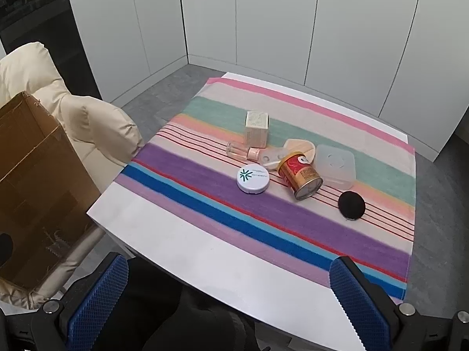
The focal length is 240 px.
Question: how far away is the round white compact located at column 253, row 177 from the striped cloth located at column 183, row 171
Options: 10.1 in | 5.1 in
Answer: 5.1 in

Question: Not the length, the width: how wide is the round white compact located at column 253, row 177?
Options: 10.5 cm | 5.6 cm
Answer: 5.6 cm

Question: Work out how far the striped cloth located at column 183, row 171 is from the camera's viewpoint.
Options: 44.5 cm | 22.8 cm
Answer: 44.5 cm

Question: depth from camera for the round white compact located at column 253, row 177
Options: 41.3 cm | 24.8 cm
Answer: 41.3 cm

